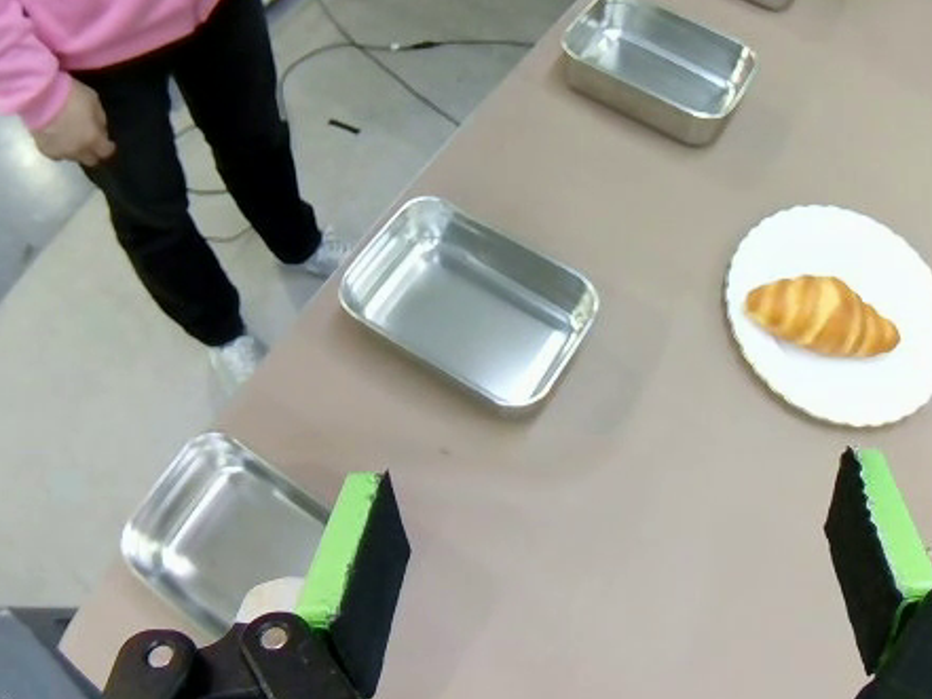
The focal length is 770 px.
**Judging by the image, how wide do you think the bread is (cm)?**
It measures about 6.6 centimeters.

